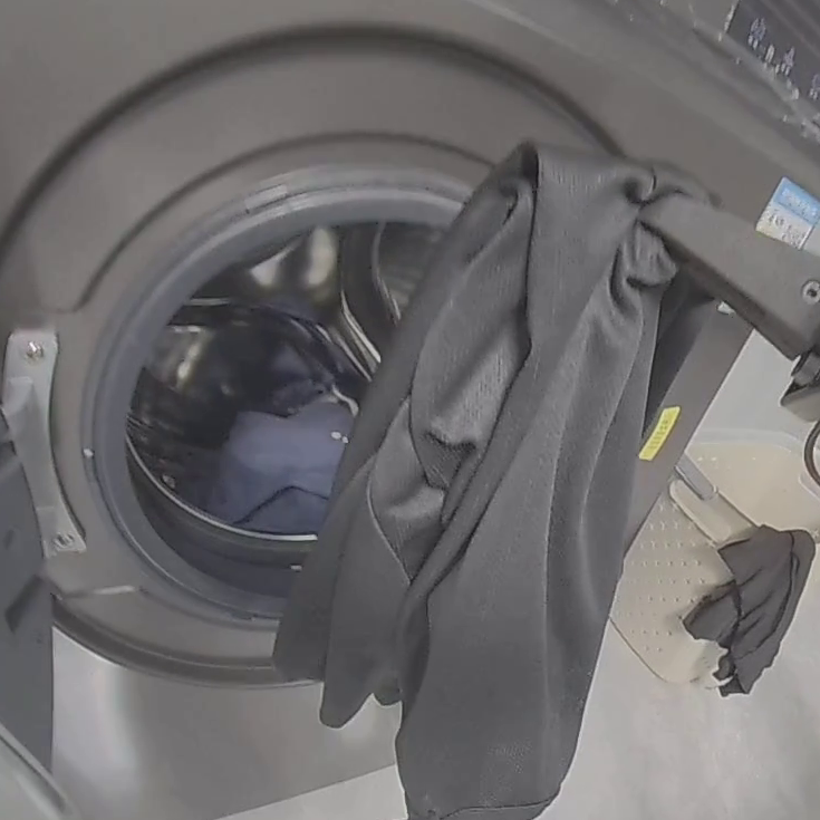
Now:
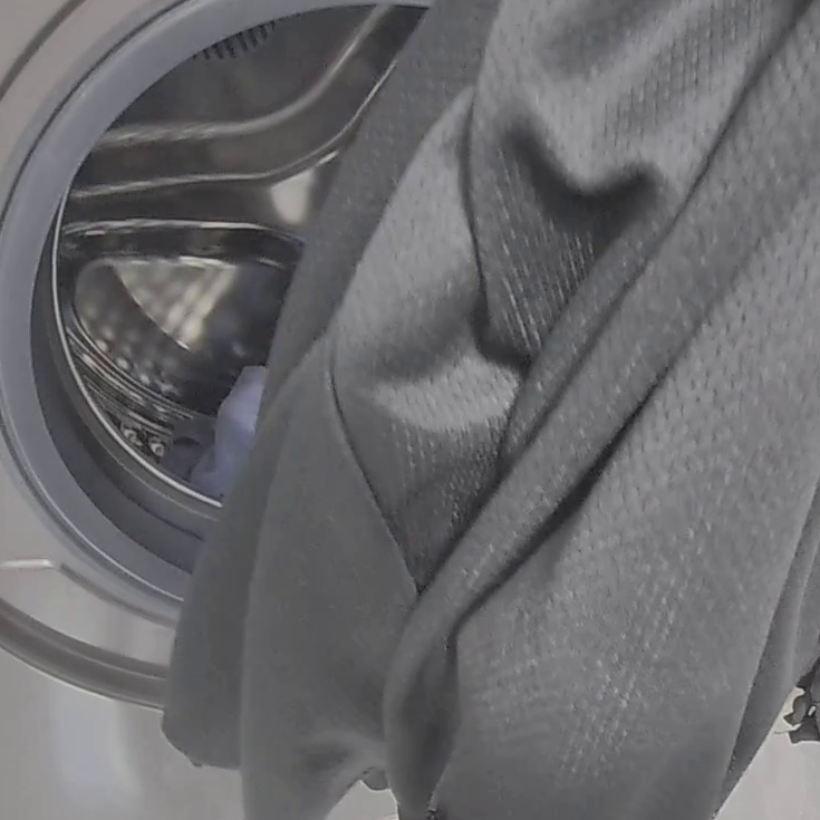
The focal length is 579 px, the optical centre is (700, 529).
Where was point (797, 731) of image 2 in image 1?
[725, 685]
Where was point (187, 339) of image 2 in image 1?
[181, 383]
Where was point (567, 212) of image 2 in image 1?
[442, 447]
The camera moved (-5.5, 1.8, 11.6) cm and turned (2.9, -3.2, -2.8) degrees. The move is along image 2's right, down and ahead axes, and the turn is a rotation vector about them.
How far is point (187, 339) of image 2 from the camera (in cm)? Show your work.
Match in image 1: (181, 383)
Lens distortion: too large to triangulate
Depth by eye ≈ 36.4 cm
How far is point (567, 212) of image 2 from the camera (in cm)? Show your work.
Match in image 1: (442, 447)
Lens distortion: too large to triangulate
Depth by eye ≈ 6.5 cm
